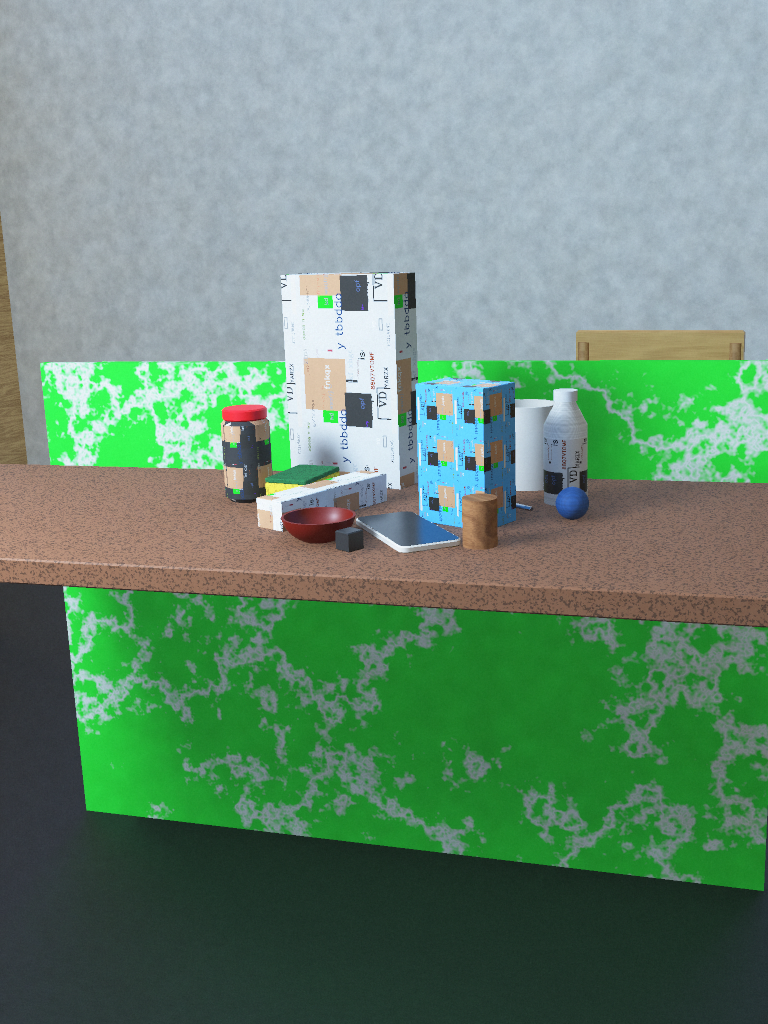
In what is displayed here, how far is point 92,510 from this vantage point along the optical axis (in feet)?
5.112

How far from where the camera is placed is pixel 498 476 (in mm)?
1382

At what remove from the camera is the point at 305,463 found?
1692 millimetres

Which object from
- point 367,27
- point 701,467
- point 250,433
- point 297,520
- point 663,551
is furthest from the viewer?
point 367,27

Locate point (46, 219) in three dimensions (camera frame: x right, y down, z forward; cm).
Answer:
(-150.4, -130.4, 524.1)

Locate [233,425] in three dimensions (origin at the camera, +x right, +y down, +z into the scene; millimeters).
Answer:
(-197, -113, 1541)

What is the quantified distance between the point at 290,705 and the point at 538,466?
2.760 ft

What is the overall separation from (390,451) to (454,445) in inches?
9.43

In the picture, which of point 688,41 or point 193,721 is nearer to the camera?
point 193,721

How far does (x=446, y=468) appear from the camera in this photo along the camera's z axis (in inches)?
54.92

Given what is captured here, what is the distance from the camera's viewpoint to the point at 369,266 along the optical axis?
466.9 cm

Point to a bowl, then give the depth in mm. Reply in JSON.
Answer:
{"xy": [317, 516], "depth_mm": 1402}

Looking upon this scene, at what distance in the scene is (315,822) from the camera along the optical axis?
223.6 cm

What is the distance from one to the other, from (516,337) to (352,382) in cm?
296.8

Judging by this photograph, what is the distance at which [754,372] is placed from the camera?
5.963ft

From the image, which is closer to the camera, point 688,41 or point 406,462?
point 406,462

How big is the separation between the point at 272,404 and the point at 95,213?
3.435 m

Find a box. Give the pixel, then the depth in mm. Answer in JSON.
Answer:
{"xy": [352, 372], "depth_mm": 1614}

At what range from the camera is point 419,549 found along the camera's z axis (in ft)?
4.268
